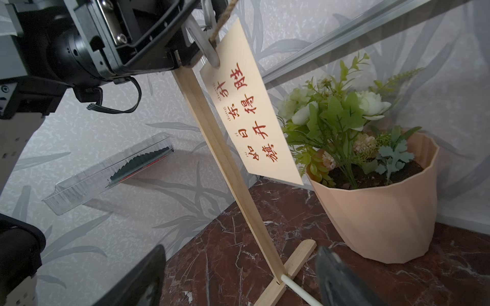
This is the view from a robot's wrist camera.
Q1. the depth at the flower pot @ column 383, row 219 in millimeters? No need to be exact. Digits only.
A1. 269

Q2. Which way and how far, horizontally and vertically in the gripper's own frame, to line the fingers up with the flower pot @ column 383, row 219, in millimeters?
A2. right by 224; down by 118

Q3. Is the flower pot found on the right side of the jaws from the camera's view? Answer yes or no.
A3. yes

